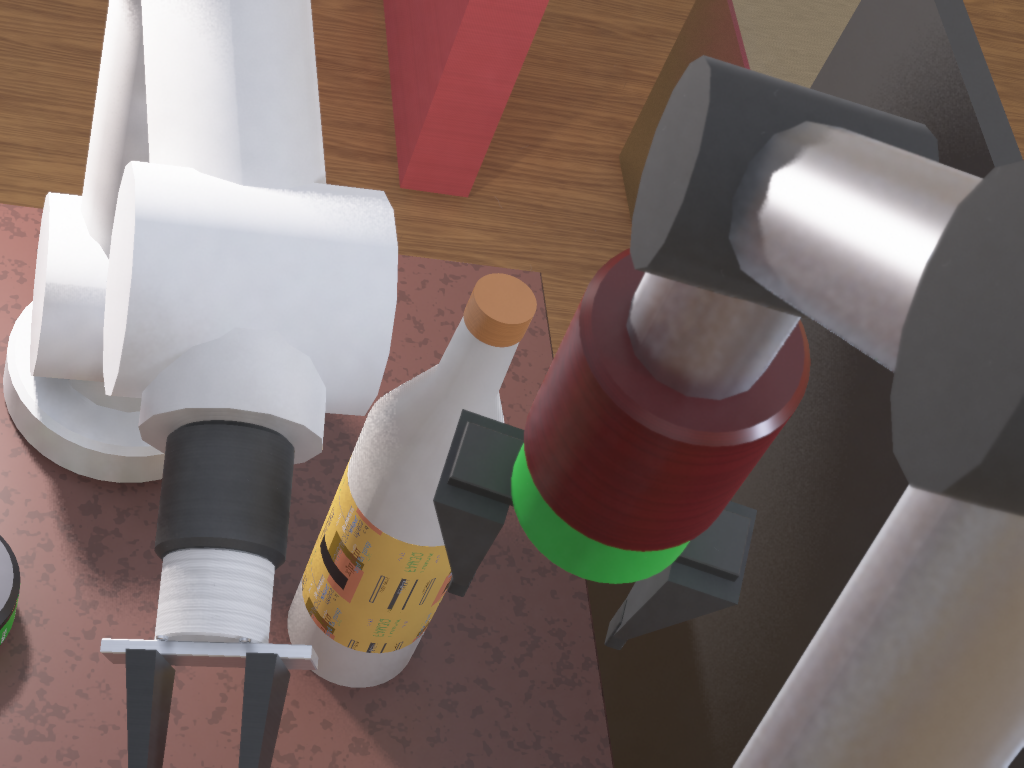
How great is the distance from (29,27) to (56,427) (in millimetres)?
1363

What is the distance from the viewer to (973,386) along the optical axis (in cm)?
29.6

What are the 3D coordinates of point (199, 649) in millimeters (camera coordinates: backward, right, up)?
(-742, -128, -109)

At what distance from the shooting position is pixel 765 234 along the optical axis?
426 millimetres

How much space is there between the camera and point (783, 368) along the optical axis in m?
0.538

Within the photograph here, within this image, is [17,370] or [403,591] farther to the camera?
[17,370]

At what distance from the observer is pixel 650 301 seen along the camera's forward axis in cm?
51.4

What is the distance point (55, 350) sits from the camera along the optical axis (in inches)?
38.56

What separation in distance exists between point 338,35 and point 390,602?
1595mm

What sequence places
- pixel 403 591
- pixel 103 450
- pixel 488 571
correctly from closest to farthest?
1. pixel 403 591
2. pixel 103 450
3. pixel 488 571

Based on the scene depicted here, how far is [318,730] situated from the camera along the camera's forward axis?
100.1 cm

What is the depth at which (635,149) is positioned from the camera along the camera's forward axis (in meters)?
2.386

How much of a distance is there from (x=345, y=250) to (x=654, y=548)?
0.825 ft

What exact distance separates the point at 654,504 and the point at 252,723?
246 millimetres

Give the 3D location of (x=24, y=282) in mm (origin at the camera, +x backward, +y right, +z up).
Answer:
(-1128, -304, 63)

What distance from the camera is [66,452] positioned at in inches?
40.90

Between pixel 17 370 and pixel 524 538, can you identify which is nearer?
pixel 17 370

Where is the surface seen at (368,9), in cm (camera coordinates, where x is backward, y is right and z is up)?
(-248.0, -19.7, 51.3)

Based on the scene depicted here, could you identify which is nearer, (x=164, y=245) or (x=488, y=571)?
(x=164, y=245)

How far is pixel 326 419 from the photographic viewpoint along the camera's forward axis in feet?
3.722

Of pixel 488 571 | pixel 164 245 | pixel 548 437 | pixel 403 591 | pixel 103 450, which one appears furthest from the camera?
pixel 488 571

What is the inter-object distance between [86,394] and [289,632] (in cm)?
18.1

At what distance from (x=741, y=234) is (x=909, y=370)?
12.5 cm
